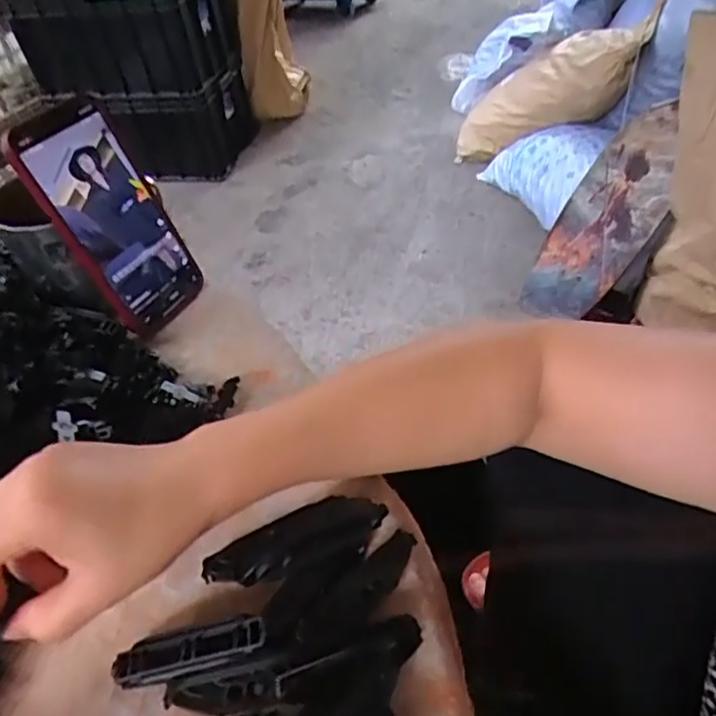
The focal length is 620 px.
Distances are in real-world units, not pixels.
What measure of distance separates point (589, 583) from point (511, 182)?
1.329 metres

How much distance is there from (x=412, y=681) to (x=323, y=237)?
128.3cm

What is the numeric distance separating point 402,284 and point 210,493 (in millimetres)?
1275

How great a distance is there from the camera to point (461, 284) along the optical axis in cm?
159.4

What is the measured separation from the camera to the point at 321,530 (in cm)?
31.6

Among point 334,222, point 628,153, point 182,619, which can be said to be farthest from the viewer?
point 628,153

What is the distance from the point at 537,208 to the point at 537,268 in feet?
1.080

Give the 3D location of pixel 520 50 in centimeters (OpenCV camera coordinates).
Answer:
(50.4, -95.6, 193.6)

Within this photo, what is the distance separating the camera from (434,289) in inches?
61.51

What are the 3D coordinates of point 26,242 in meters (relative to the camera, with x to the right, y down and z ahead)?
(-0.230, -0.080, 0.434)

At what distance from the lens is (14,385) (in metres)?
0.359

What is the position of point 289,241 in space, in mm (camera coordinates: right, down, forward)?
(-167, -282, 1514)

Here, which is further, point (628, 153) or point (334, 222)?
point (628, 153)

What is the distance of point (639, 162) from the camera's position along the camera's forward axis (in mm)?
1710

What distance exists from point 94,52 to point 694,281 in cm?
143.6

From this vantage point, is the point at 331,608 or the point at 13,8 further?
the point at 13,8

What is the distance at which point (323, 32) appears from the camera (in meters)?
1.701

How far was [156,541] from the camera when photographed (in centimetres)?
27.9

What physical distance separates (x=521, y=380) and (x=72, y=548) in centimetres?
23.7

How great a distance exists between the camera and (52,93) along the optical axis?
1.505m

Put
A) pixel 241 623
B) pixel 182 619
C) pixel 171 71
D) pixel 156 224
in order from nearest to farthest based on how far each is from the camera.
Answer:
pixel 241 623, pixel 182 619, pixel 156 224, pixel 171 71

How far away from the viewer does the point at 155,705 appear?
288 mm

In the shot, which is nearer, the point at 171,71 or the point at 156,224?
the point at 156,224
